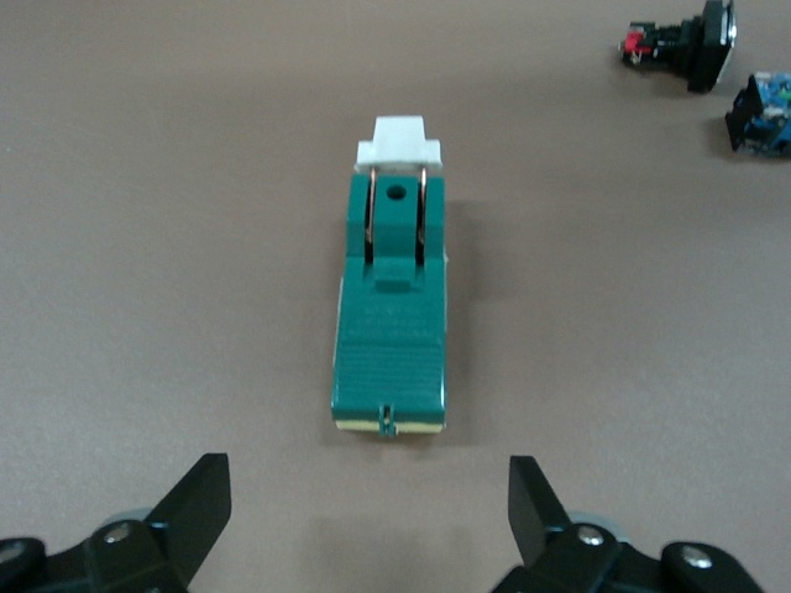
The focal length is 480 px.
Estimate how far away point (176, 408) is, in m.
0.205
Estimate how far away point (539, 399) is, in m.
0.207
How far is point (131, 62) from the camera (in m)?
0.327
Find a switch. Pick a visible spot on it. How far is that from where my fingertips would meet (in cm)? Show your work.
Where the fingertips would meet: at (369, 482), depth ~ 16.4 cm
Switch: at (392, 309), depth ~ 19.6 cm
Ahead = object depth - fingertip depth = 19.6 - 16.4 = 3.2 cm
Right of the fingertips ~ 0.7 cm
Down from the fingertips ~ -5.9 cm
Straight-line distance = sqrt(ahead**2 + right**2 + down**2) = sqrt(3.2**2 + 0.7**2 + (-5.9)**2) = 6.7 cm
